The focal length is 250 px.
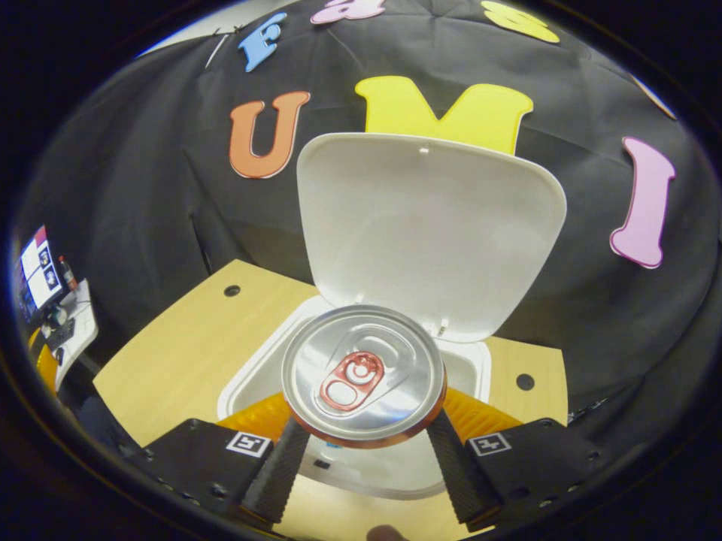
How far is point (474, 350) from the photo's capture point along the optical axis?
0.666 ft

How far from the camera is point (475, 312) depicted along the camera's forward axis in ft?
0.61

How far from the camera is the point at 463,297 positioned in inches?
7.21

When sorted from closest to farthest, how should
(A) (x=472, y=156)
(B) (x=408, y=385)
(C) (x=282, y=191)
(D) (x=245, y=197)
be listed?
(B) (x=408, y=385)
(A) (x=472, y=156)
(C) (x=282, y=191)
(D) (x=245, y=197)

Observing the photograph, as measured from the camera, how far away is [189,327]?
0.54m

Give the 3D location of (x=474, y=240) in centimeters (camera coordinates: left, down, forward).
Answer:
(-7.4, -2.4, 14.9)

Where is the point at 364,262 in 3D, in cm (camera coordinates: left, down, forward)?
(-0.3, -0.8, 20.0)

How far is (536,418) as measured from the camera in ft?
1.03

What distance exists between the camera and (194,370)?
0.42m

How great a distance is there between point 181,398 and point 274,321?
0.33 metres

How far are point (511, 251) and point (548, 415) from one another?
49.1cm

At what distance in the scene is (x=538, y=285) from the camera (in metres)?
0.41

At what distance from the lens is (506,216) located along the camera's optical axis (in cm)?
12.8

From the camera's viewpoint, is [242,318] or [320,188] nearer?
[320,188]

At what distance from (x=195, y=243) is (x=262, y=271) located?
0.42m

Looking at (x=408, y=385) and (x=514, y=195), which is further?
(x=514, y=195)

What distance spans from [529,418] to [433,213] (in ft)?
1.66

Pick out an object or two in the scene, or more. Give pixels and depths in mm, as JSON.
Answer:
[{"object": "bin", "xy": [248, 379], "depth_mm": 162}]
